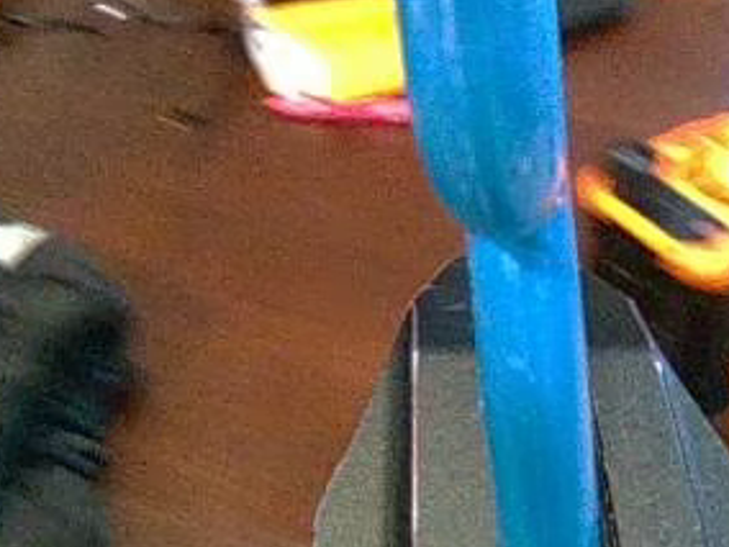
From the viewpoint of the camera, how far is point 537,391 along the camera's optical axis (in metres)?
0.063

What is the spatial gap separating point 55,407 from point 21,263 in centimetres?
5.1

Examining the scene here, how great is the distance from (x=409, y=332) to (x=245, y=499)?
250 mm

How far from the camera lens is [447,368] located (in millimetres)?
84

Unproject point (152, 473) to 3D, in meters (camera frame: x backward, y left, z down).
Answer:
(-0.335, 0.065, 0.060)

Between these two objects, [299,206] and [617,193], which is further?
[299,206]

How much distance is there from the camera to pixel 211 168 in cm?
46.4

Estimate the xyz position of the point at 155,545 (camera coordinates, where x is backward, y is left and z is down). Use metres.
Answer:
(-0.315, 0.060, 0.077)

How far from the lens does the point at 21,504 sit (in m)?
0.303

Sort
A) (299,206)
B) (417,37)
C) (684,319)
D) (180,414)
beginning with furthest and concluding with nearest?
(299,206) > (180,414) > (684,319) > (417,37)

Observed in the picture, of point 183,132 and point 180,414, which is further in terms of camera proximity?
point 183,132

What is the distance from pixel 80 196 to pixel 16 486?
0.562 feet

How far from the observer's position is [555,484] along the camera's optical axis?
65mm

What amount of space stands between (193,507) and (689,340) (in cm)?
15.3

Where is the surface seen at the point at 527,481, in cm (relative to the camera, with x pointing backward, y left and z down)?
(-6.5, -1.0, 1.2)

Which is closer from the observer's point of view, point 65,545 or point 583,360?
point 583,360

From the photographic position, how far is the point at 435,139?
57 millimetres

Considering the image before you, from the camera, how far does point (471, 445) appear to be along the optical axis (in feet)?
0.255

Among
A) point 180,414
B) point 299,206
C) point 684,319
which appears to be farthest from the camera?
point 299,206

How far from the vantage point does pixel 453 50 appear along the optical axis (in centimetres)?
5.4

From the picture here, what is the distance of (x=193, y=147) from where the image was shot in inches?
18.78

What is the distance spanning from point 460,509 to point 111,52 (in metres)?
0.511

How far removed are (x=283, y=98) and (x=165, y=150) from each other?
0.214 ft
